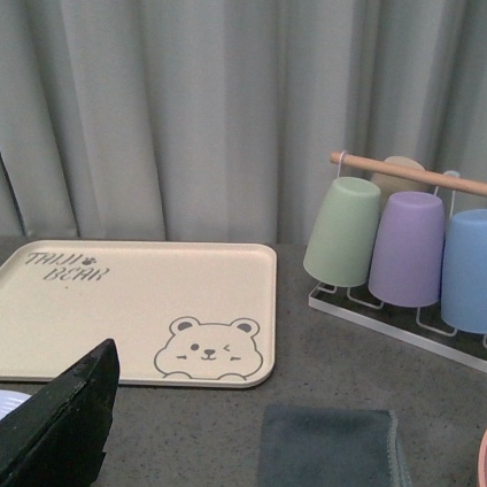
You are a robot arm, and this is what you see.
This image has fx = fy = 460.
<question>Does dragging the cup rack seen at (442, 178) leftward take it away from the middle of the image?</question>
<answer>no</answer>
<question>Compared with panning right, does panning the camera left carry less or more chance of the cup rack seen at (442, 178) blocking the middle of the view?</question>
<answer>less</answer>
